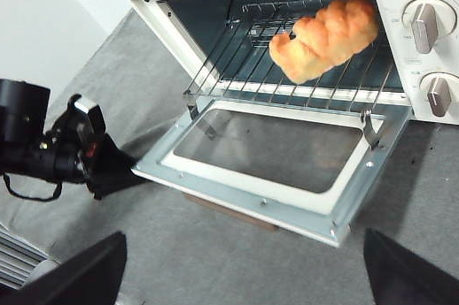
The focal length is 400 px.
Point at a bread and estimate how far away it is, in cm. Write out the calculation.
Pixel: (342, 28)
Edges: (314, 18), (340, 64)
Size in pixels = sqrt((340 - 314)^2 + (64 - 18)^2) = 53 px
Actual size: about 5.0 cm
Distance = focal length * actual size / size in pixels = 400 * 5.0 / 53 = 37.7 cm
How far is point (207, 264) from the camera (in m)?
0.441
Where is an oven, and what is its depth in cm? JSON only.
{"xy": [276, 150], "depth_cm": 49.0}
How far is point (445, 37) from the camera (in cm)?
29.2
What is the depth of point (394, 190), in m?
0.388
